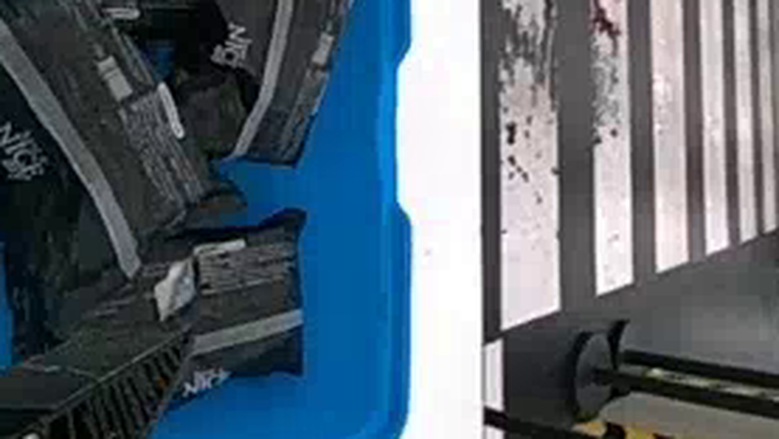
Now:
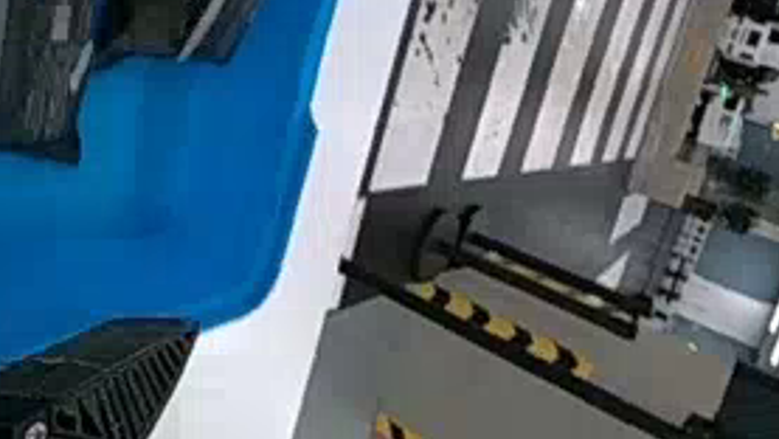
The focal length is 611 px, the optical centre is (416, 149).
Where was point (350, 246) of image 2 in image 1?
[497, 397]
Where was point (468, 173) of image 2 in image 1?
[601, 286]
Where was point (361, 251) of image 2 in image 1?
[511, 402]
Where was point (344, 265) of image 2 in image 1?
[496, 418]
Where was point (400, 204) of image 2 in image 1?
[539, 336]
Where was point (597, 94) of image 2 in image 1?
[710, 170]
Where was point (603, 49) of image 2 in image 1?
[699, 123]
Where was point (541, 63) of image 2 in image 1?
[640, 154]
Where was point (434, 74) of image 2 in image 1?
[534, 192]
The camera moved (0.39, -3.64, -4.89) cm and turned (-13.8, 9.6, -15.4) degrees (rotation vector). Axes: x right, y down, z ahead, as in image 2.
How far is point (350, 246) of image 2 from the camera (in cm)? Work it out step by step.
In image 1: (497, 397)
Lens distortion: small
Corrected for the turn = (497, 397) rotated by (13.8, -9.6, 15.4) degrees = (348, 238)
Shift in y = 238 - 246 = -8 px, too small to triangulate
Depth: about 208.3 cm
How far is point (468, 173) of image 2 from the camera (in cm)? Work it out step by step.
In image 1: (601, 286)
Lens distortion: small
Corrected for the turn = (601, 286) rotated by (13.8, -9.6, 15.4) degrees = (470, 164)
Shift in y = 164 - 173 = -9 px, too small to triangulate
Depth: about 272.9 cm
